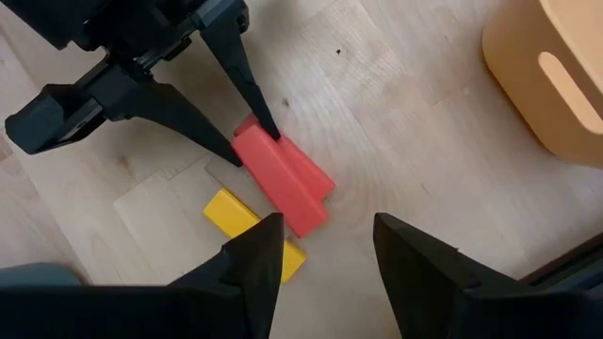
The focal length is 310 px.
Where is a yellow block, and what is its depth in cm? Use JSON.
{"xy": [227, 212], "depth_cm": 20.1}
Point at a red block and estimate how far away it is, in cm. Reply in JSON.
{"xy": [258, 151], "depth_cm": 19.0}
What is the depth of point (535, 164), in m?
0.199
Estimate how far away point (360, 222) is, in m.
0.210
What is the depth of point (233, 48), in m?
0.163
